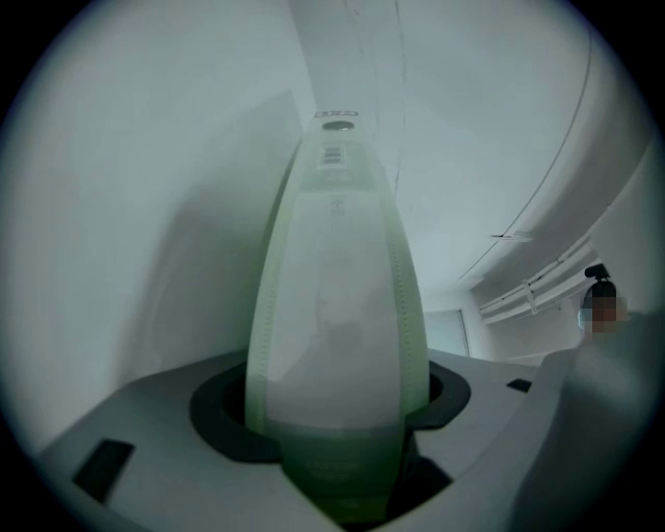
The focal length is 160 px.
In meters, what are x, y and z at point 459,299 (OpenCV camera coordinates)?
(1.673, 0.464, 1.733)

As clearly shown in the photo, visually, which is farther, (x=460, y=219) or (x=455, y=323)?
(x=455, y=323)

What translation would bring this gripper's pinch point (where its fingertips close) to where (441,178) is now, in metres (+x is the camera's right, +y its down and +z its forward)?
(0.528, -0.488, 0.526)

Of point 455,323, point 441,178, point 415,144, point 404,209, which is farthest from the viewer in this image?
point 455,323

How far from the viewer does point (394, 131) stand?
0.493 metres

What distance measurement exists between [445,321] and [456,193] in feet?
5.427

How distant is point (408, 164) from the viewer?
608mm

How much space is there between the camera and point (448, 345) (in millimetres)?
1542

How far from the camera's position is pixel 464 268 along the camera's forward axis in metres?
1.325

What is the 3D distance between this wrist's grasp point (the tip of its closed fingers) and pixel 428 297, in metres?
2.150

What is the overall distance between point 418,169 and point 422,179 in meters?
0.059

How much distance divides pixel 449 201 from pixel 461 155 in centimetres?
27.5

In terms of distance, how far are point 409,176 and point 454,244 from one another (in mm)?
743

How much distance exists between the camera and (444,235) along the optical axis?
3.191 ft

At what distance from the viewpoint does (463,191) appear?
2.198 feet

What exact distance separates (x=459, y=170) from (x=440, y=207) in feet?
0.789

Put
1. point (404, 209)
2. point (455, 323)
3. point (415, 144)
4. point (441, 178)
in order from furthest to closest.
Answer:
point (455, 323) → point (404, 209) → point (441, 178) → point (415, 144)

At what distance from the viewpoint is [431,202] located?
0.765 meters

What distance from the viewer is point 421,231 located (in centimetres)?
96.0

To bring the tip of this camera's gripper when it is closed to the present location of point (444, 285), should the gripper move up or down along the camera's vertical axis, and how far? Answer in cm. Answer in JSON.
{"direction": "down", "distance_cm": 19.1}

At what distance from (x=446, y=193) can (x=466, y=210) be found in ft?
0.718

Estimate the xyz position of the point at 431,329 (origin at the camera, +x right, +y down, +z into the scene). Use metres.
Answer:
(1.213, 0.807, 1.680)

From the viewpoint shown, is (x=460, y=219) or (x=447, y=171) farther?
(x=460, y=219)

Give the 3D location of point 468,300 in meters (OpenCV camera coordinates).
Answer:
(1.798, 0.482, 1.698)

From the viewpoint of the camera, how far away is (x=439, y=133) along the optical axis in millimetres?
462
